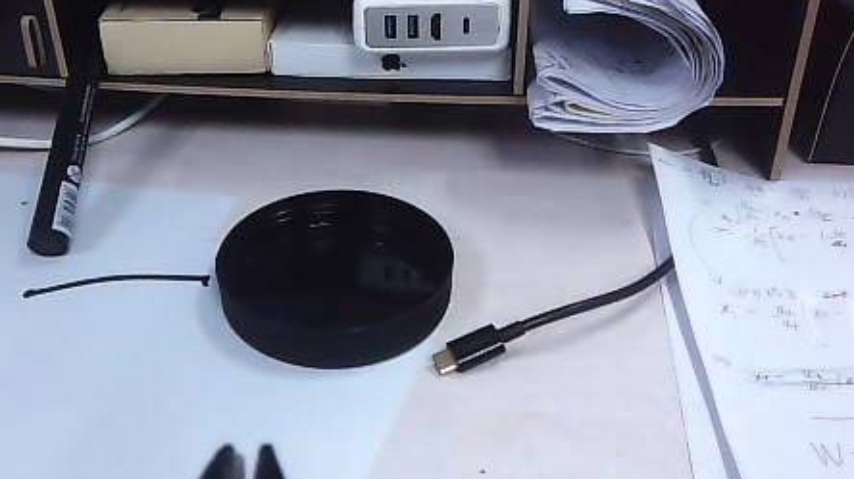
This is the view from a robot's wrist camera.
Q: Tell me if the black round disc would slide into a 48 mm opening without touching the sides. True or false?
A: false
